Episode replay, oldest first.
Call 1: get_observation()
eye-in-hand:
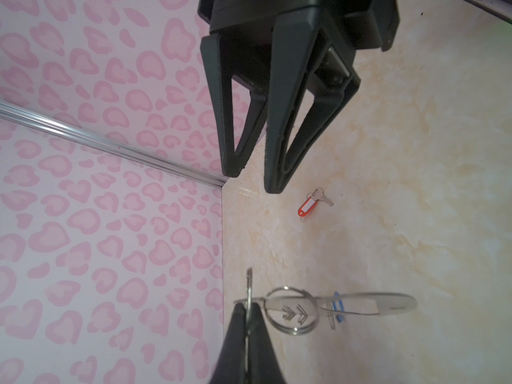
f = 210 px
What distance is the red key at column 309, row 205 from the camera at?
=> From the lens, the red key at column 309, row 205 is about 0.435 m away.
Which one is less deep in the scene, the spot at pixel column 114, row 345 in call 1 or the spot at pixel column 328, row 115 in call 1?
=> Of the spot at pixel column 114, row 345 in call 1 and the spot at pixel column 328, row 115 in call 1, the camera is closer to the spot at pixel column 328, row 115 in call 1.
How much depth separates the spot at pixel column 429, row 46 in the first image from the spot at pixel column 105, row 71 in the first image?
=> How much farther the spot at pixel column 105, row 71 in the first image is than the spot at pixel column 429, row 46 in the first image from the camera: 0.200 m.
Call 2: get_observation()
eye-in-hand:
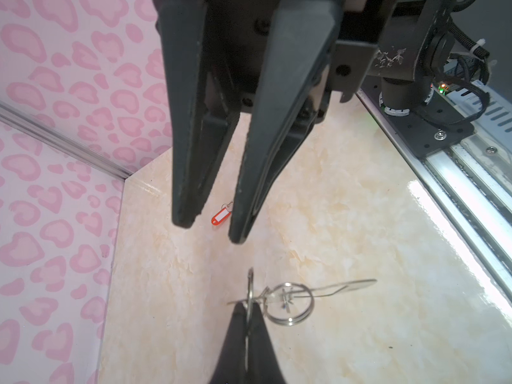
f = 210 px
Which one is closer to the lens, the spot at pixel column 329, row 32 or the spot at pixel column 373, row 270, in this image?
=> Measured from the camera, the closer of the spot at pixel column 329, row 32 and the spot at pixel column 373, row 270 is the spot at pixel column 329, row 32.
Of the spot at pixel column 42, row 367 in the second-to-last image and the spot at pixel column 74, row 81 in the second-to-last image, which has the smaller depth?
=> Measured from the camera, the closer of the spot at pixel column 42, row 367 in the second-to-last image and the spot at pixel column 74, row 81 in the second-to-last image is the spot at pixel column 42, row 367 in the second-to-last image.
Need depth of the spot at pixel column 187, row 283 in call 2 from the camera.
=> The distance from the camera to the spot at pixel column 187, row 283 in call 2 comes out to 0.437 m.
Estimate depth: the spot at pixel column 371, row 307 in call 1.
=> The distance from the camera to the spot at pixel column 371, row 307 in call 1 comes out to 0.305 m.
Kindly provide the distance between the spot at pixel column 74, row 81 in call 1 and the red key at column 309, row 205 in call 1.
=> A straight line from the spot at pixel column 74, row 81 in call 1 to the red key at column 309, row 205 in call 1 would be 0.659 m long.
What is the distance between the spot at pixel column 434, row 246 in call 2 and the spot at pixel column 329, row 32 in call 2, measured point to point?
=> Taking depth into account, the spot at pixel column 434, row 246 in call 2 and the spot at pixel column 329, row 32 in call 2 are 0.312 m apart.
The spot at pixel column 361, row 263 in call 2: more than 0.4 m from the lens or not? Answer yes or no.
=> No
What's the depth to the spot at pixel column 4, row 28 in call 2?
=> The estimated depth of the spot at pixel column 4, row 28 in call 2 from the camera is 0.407 m.
